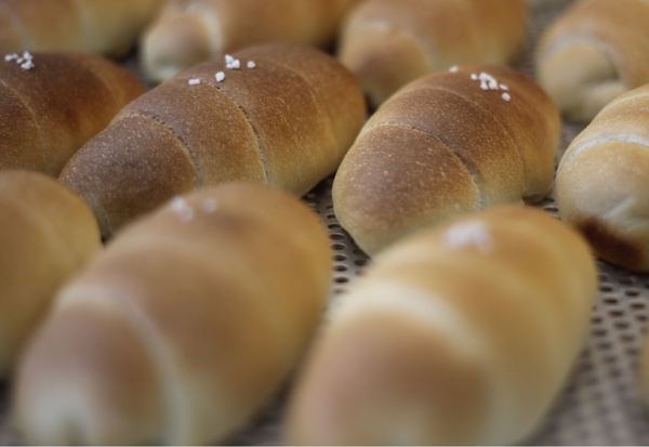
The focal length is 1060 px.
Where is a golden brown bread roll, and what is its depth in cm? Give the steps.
Position in the image: (180, 324)
Endpoints: (24, 434), (320, 224)
Span in the image = √((320 - 24)² + (434 - 224)²) = 363 px
True span ≈ 10.5 cm
Depth = focal length · true span / span in the image = 1060 · 10.5 / 363 = 30.7 cm
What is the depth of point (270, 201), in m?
0.351
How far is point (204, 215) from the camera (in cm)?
33.2
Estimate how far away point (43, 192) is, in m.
0.360
